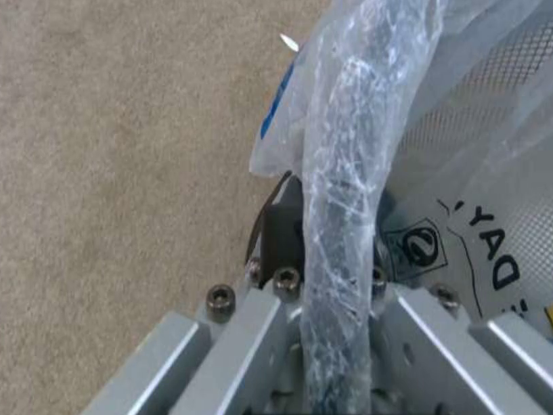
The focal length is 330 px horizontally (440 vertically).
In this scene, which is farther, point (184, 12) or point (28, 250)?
point (184, 12)

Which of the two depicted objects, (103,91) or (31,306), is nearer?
(31,306)

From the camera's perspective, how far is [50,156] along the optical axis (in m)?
0.408

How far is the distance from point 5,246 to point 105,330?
0.146 metres

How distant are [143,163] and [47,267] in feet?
0.460

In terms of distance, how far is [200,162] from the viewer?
409 millimetres

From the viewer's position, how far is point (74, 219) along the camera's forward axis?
0.391 m

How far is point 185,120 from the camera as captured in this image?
0.421 m

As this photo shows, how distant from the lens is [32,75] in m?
0.432

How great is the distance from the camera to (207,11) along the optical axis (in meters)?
0.457

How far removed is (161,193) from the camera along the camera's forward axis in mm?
400

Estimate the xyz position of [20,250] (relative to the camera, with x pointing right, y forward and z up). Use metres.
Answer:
(-0.300, 0.382, -0.038)

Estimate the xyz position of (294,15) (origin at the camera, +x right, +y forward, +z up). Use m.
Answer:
(0.026, 0.457, 0.203)

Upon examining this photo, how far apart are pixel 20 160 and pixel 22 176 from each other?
0.017m

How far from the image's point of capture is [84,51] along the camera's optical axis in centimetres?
44.0

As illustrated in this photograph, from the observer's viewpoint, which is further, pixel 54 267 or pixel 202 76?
pixel 202 76

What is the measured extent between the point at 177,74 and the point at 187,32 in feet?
0.166

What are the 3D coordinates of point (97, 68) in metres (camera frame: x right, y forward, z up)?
(-0.240, 0.435, 0.140)

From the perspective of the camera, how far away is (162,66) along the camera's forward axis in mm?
437

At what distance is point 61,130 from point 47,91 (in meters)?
0.051

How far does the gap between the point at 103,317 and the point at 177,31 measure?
29.3cm
